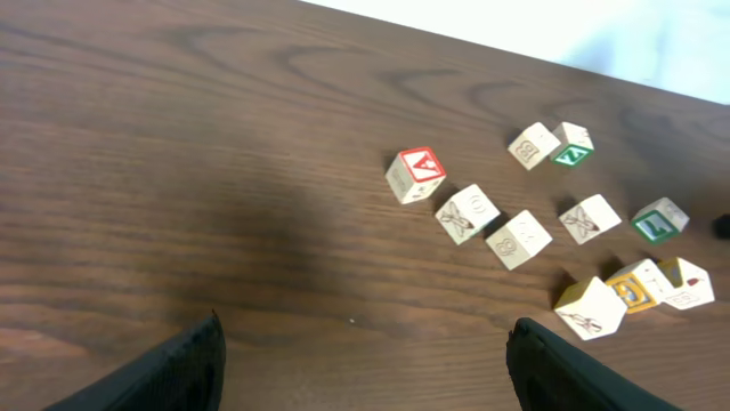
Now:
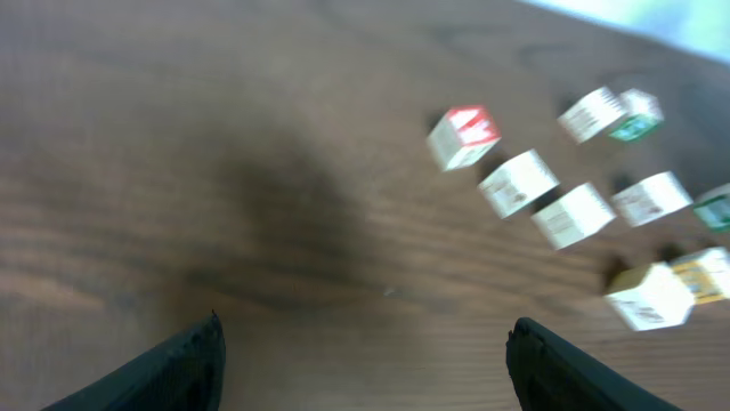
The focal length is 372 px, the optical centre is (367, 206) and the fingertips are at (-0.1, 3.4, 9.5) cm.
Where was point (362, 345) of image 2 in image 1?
[329, 373]
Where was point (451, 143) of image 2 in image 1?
[404, 181]
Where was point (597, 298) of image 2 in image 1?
[547, 313]
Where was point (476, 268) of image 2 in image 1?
[433, 293]
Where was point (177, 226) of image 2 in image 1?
[154, 273]
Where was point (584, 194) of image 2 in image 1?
[526, 219]
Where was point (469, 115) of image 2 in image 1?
[417, 157]
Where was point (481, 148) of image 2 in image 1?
[432, 184]
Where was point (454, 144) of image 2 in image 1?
[407, 182]
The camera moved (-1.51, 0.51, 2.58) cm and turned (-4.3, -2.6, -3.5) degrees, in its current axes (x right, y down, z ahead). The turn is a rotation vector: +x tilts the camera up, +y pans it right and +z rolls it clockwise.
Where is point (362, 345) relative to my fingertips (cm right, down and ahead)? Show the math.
In image 1: (329, 373)
Lens distortion: small
Without the rotation = (329, 373) rotated by (4.3, 2.6, 3.5) degrees = (338, 338)
Shift in x = 338 - 362 = -24 px
Pixels from centre = 338 - 367 = -29 px
Depth = (focal length * move right - pixels from centre * move ahead) / shift = (372 * (-1.51) - (-29) * 2.58) / (-24) = (-561.72 - (-74.82)) / (-24) = -486.9 / (-24) = 20.3 cm
Right of the camera = (x - centre x) * depth / focal length = (362 - 367) * 20.3 / 372 = -0.3 cm
Down from the camera = (y - centre y) * depth / focal length = (345 - 206) * 20.3 / 372 = 7.6 cm
From the fingertips = (right, down, depth) - fingertips = (-0.3, 7.6, 20.3) - (-0.1, 3.4, 9.5) = (-0.2, 4.2, 10.8) cm
Would closing now pinch that exact spot? no
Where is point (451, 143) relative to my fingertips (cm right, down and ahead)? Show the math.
In image 1: (404, 181)
Lens distortion: small
Without the rotation = (404, 181) rotated by (4.3, 2.6, 3.5) degrees = (424, 155)
Shift in x = 424 - 451 = -27 px
Pixels from centre = 424 - 367 = 57 px
Depth = (focal length * move right - pixels from centre * move ahead) / shift = (372 * (-1.51) - 57 * 2.58) / (-27) = (-561.72 - 147.06) / (-27) = -708.78 / (-27) = 26.3 cm
Right of the camera = (x - centre x) * depth / focal length = (451 - 367) * 26.3 / 372 = 5.9 cm
Down from the camera = (y - centre y) * depth / focal length = (143 - 206) * 26.3 / 372 = -4.5 cm
From the fingertips = (right, down, depth) - fingertips = (5.9, -4.5, 26.3) - (-0.1, 3.4, 9.5) = (6.0, -7.9, 16.8) cm
Would closing now pinch that exact spot? no
